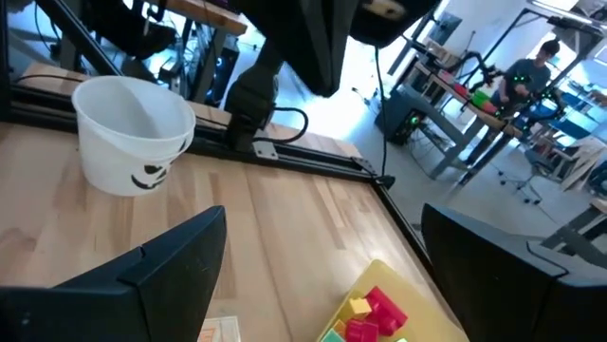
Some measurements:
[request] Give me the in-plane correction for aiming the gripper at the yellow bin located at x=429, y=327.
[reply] Right: 7.1 in, down: 12.8 in
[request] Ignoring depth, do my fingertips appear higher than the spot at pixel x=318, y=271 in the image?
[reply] Yes
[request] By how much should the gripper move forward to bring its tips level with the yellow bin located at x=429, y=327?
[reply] Around 9.9 in
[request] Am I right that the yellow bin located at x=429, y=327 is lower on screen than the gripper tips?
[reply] Yes
